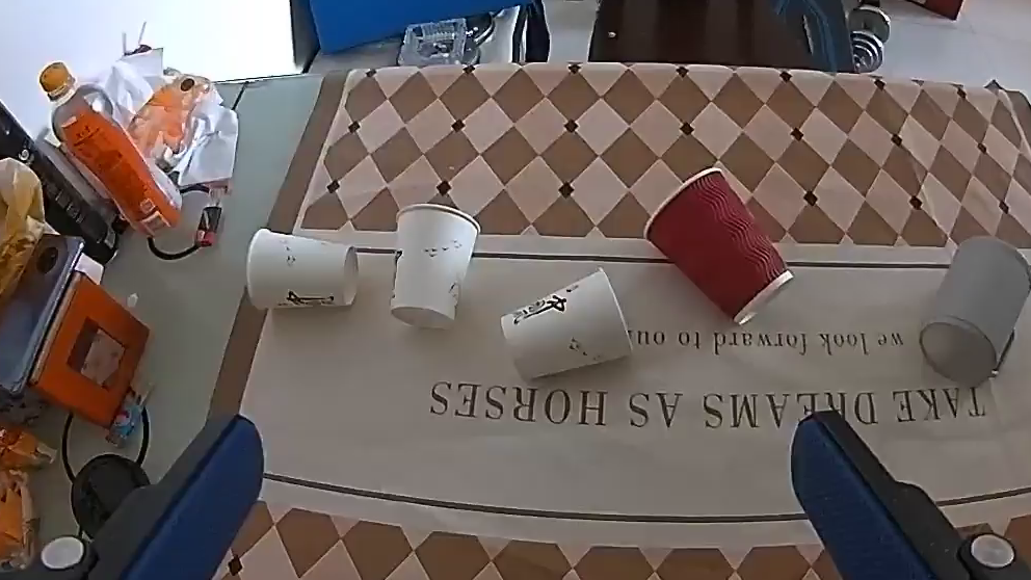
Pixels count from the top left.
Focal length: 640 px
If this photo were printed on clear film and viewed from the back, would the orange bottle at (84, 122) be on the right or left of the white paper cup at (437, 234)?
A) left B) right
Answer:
B)
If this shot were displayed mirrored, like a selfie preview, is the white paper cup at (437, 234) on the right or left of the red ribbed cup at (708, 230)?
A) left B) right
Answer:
B)
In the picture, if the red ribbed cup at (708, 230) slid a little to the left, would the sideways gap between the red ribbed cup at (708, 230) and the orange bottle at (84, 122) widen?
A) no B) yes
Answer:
A)
